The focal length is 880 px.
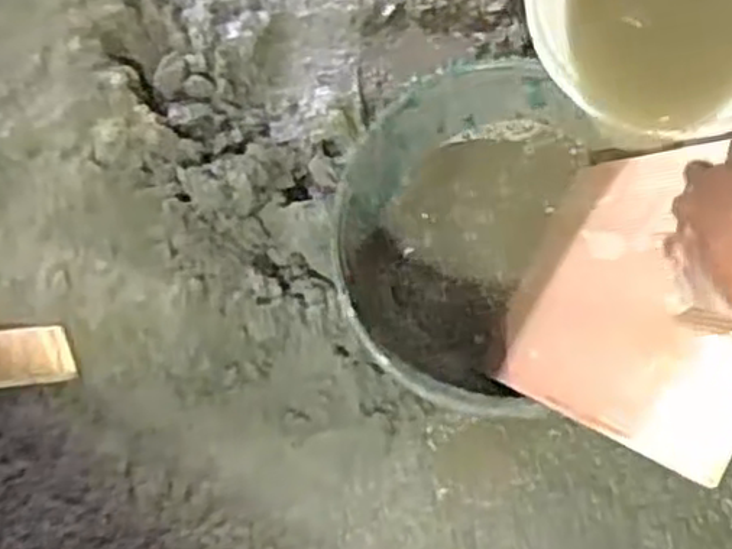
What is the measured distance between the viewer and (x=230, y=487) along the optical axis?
3.788 feet

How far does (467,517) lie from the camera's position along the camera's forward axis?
1.083 m

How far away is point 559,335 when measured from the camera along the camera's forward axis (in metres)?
0.744

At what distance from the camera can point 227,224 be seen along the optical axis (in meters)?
1.085

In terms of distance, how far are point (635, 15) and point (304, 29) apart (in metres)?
0.747

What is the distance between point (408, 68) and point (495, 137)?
28.5cm

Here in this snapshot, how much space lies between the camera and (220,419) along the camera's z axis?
114.6 cm

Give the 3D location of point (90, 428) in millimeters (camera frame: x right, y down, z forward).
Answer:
(-333, 185, 1207)

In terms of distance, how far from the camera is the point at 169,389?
1.155m

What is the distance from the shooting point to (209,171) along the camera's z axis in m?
1.080

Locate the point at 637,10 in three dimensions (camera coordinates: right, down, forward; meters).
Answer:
(0.162, -0.158, 0.493)

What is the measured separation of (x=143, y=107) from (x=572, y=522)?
0.720 meters

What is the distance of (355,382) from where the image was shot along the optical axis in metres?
1.095

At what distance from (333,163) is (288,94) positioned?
0.134m

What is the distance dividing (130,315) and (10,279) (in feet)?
0.500

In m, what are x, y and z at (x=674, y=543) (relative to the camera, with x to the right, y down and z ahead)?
(0.368, 0.318, 1.032)

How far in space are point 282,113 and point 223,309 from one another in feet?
0.870

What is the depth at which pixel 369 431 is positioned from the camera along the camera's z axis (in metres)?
1.115
